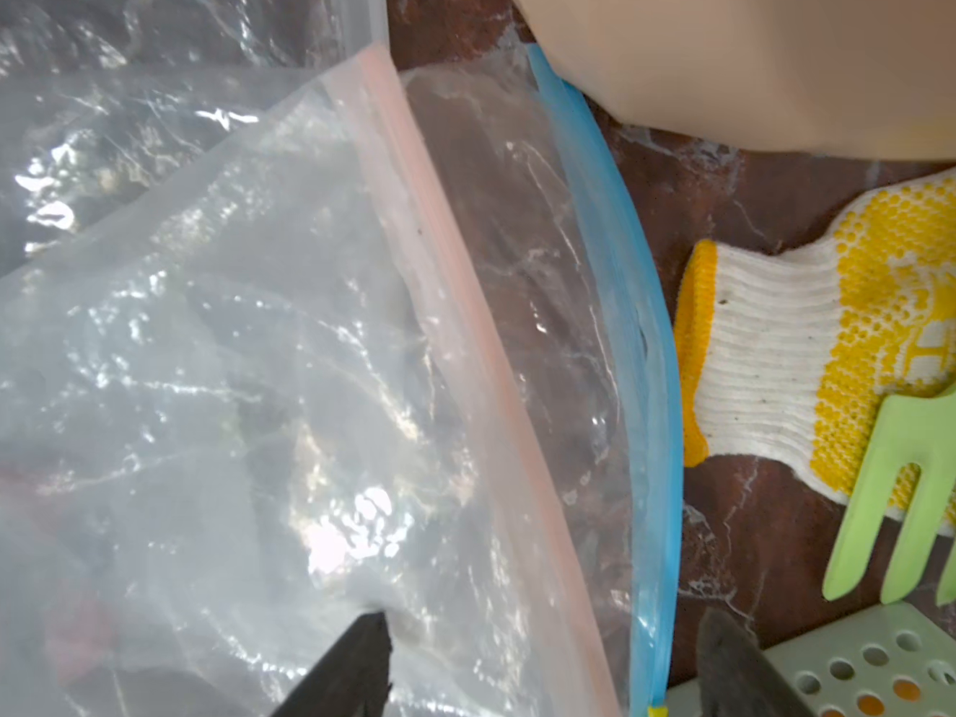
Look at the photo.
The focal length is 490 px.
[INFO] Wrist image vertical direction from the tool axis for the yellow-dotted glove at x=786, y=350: up
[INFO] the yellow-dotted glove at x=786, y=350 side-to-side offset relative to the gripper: right by 87 millimeters
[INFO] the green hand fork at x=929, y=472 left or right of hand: right
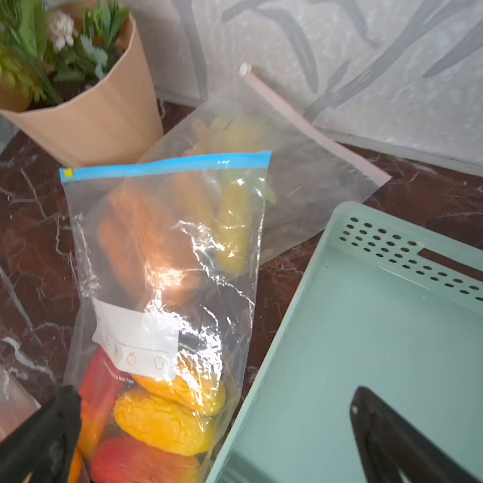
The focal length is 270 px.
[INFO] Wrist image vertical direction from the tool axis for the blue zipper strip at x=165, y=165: up
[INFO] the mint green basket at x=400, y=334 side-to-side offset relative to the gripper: right by 214 millimeters
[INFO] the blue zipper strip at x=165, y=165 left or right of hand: left
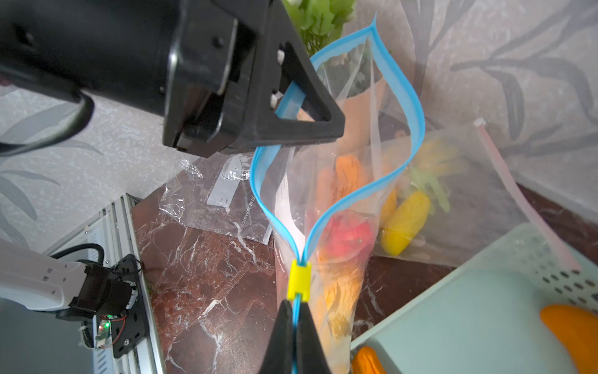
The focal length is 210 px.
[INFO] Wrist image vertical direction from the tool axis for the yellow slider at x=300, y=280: up
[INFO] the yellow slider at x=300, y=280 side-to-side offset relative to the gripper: right by 3 millimeters
